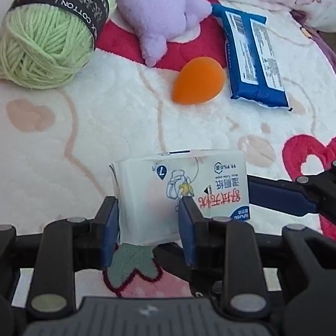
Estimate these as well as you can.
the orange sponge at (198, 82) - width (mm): 47
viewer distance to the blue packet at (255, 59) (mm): 352
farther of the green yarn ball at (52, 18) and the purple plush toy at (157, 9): purple plush toy
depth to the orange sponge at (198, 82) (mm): 294
